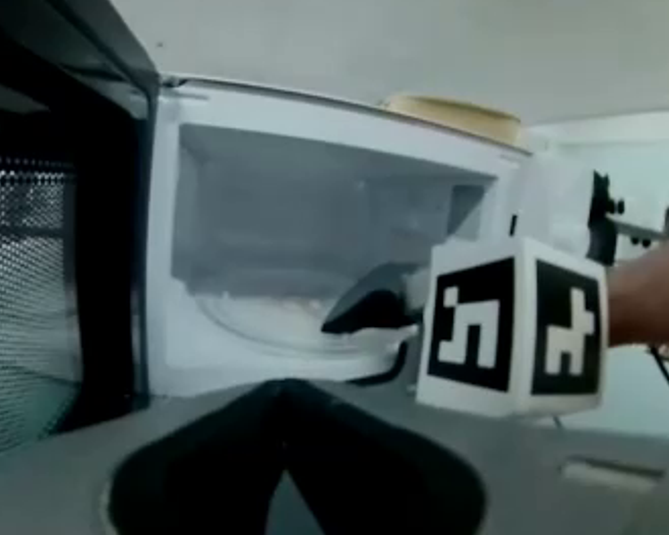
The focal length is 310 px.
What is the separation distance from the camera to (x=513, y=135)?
1.083ft

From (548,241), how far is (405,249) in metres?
0.174

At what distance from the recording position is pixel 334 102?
0.206 m

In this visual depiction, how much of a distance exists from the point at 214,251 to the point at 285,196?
0.463ft

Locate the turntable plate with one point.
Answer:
[265,310]

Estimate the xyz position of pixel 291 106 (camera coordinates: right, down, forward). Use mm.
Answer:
(-27, -112, 195)

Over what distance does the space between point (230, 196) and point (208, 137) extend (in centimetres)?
22.9

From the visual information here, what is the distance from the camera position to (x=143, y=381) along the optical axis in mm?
185

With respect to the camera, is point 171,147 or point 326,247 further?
point 326,247

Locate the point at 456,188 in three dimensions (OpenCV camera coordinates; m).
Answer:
(0.137, -0.085, 0.333)

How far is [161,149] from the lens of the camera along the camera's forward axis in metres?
0.163

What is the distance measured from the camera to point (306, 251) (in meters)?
0.498

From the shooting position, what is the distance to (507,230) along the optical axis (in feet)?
0.979

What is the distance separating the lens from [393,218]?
434 millimetres

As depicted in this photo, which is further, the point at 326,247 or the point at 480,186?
the point at 326,247

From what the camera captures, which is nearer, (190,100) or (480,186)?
(190,100)

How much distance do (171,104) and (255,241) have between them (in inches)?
12.43

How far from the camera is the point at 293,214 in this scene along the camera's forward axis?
0.476m
